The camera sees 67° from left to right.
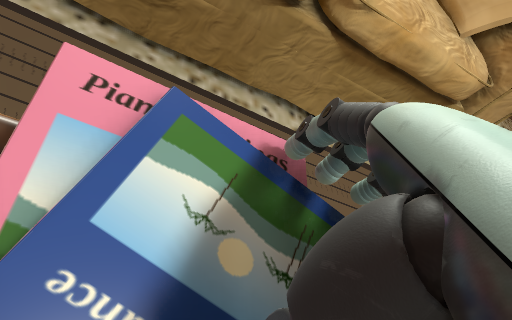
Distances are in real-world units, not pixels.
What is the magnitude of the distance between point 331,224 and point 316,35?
2.987 feet

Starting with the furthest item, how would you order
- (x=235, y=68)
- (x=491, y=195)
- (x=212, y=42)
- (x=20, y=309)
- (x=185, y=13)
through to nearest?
1. (x=235, y=68)
2. (x=212, y=42)
3. (x=185, y=13)
4. (x=20, y=309)
5. (x=491, y=195)

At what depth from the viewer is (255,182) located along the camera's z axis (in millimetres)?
183

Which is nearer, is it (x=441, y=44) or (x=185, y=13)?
(x=185, y=13)

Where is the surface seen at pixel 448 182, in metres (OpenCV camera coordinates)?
(0.036, 0.004, 0.072)

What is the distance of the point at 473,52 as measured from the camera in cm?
116.4

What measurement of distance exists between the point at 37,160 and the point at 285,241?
106 millimetres

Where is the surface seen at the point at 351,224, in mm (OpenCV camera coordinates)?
(20, 14, 80)

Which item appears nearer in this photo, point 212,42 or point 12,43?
point 12,43

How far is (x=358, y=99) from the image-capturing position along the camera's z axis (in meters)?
1.208

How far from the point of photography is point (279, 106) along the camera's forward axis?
121.6 centimetres

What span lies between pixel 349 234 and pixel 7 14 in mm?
998

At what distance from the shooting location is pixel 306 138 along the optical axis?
19.0 cm

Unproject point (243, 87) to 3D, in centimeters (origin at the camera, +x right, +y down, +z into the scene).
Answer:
(-3.8, -22.0, 116.6)

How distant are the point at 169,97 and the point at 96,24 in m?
0.924

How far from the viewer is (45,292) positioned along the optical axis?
11.3 cm

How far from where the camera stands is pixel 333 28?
1.032m

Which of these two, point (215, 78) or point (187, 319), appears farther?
point (215, 78)

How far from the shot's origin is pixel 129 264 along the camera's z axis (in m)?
0.131

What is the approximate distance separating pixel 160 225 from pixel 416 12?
110.8 cm

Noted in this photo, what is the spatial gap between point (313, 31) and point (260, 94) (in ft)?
0.871

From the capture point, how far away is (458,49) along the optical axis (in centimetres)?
110.2

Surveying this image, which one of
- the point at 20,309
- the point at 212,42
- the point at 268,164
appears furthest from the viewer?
the point at 212,42
